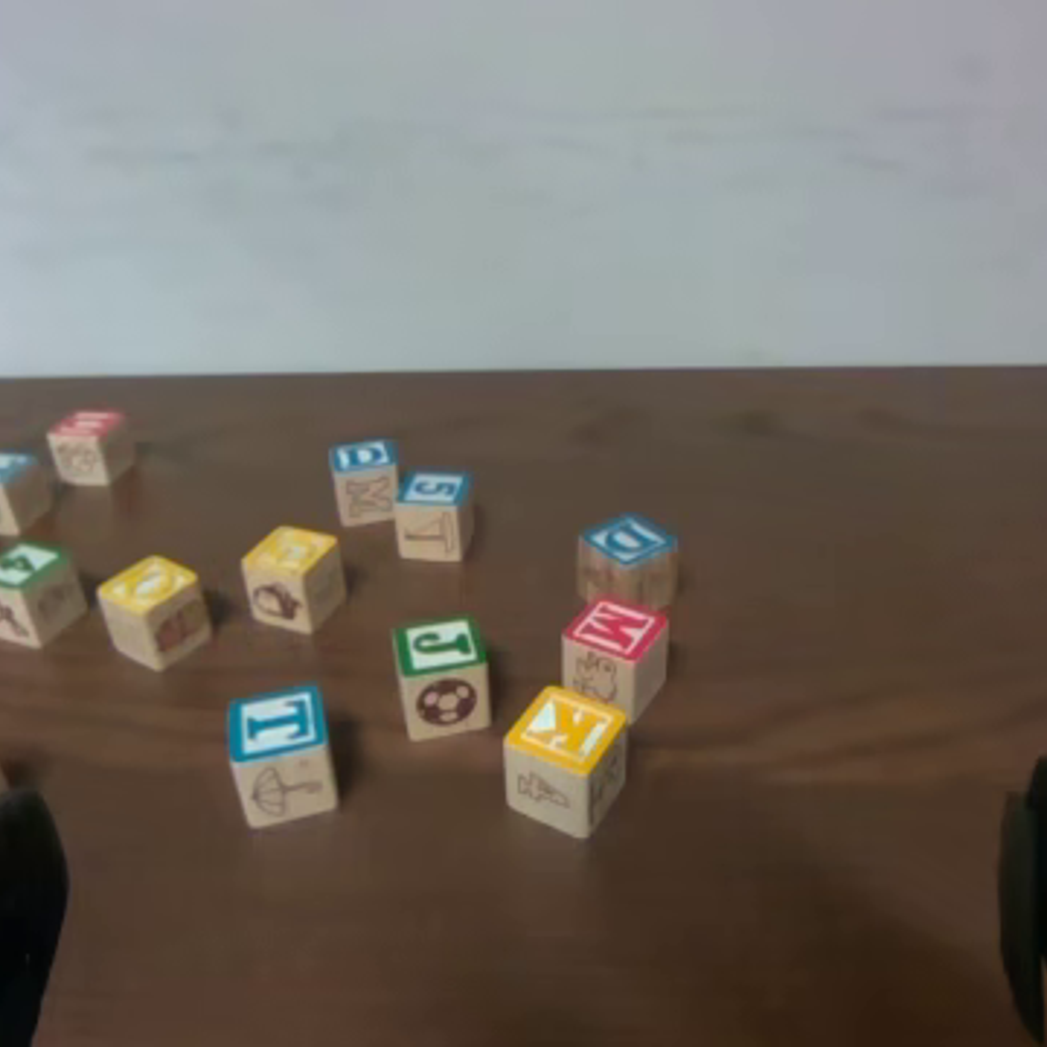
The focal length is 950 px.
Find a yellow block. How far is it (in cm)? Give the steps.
Location: (568, 728)
Endpoints: (526, 713), (610, 745)
Size in pixels = √((610 − 526)² + (745 − 713)²) = 90 px
True size ≈ 2.9 cm
Depth = focal length × true size / size in pixels = 950 × 2.9 / 90 = 30.6 cm
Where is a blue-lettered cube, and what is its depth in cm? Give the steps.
Location: (277, 745)
Endpoints: (269, 696), (295, 819)
Size in pixels = √((295 − 269)² + (819 − 696)²) = 126 px
True size ≈ 4.0 cm
Depth = focal length × true size / size in pixels = 950 × 4.0 / 126 = 30.2 cm
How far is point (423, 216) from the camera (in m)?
0.58
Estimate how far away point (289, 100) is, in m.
0.55
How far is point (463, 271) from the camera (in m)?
0.60
